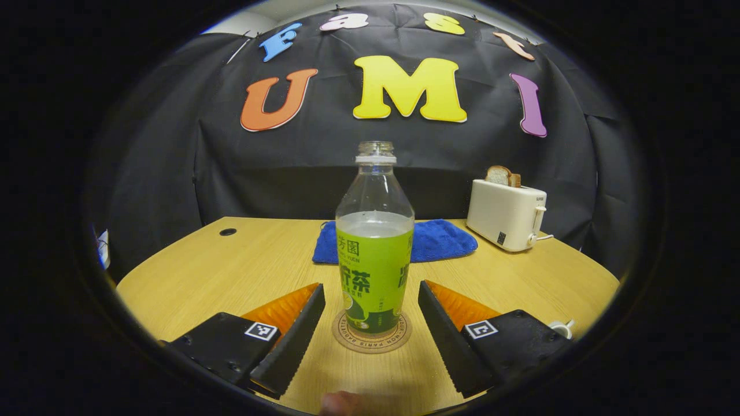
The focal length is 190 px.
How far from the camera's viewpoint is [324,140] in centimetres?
46.6

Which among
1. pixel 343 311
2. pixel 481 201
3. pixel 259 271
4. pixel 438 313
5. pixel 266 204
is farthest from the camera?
pixel 266 204

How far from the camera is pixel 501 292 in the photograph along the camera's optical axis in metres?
0.196

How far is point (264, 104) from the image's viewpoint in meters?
0.452

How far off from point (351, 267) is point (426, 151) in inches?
17.16

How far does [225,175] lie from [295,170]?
12.35 inches

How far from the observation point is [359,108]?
44.1 centimetres

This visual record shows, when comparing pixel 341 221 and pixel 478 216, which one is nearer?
pixel 341 221

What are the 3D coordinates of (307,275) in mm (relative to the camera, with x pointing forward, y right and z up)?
(261, -96, -111)

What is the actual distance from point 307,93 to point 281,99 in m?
0.096

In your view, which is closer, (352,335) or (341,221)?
(341,221)

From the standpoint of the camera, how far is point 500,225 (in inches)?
12.98

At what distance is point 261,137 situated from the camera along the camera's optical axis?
1.549 ft

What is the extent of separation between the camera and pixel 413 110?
1.406ft

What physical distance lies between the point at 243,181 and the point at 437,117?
0.643m

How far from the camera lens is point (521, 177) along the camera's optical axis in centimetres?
47.9

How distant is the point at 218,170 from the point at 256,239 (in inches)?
16.24

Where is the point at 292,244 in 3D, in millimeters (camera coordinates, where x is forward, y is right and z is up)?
(368, -166, -77)

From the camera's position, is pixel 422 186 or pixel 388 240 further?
pixel 422 186

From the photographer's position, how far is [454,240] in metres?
0.354

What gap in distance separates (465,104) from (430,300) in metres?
0.584

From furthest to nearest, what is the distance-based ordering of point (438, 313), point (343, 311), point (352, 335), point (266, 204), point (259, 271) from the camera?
point (266, 204) → point (259, 271) → point (343, 311) → point (352, 335) → point (438, 313)

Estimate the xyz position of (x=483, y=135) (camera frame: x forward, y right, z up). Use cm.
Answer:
(43.1, 34.1, 26.2)
